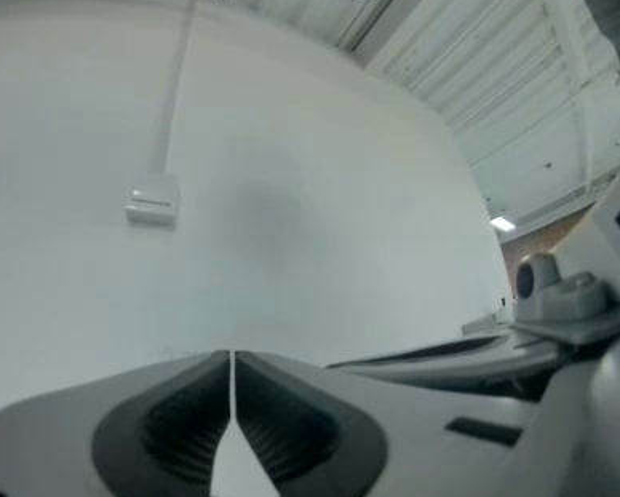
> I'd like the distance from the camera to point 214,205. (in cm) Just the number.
46
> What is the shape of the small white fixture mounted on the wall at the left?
Rectangular and box-like.
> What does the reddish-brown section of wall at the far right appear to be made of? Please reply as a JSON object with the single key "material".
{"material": "brick"}
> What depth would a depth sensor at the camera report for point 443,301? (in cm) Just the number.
86
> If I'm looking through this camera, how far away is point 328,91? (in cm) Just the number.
90
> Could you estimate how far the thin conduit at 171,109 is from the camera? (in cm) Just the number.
47
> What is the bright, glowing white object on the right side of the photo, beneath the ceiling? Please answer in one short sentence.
It is a lit ceiling light.
